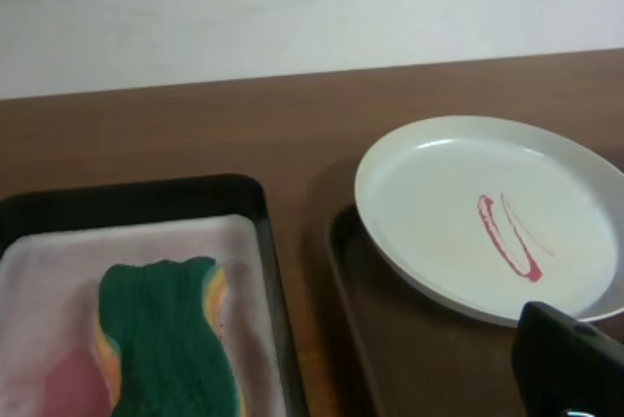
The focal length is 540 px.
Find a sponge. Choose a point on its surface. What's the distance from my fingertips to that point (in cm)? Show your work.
Where the fingertips would meet: at (249, 335), depth ≈ 9.5 cm
Sponge: at (160, 350), depth ≈ 25.8 cm
Forward = object depth - fingertip depth = 25.8 - 9.5 = 16.3 cm
Right of the fingertips ≈ -4.5 cm
Down from the fingertips ≈ 6.5 cm
Distance = sqrt(forward^2 + right^2 + down^2) = sqrt(16.3^2 + (-4.5)^2 + 6.5^2) = 18.1 cm
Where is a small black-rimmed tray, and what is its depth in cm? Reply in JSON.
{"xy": [50, 238], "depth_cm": 37.5}
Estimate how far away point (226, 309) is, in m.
0.31
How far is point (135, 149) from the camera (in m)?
0.50
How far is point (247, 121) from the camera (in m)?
0.53
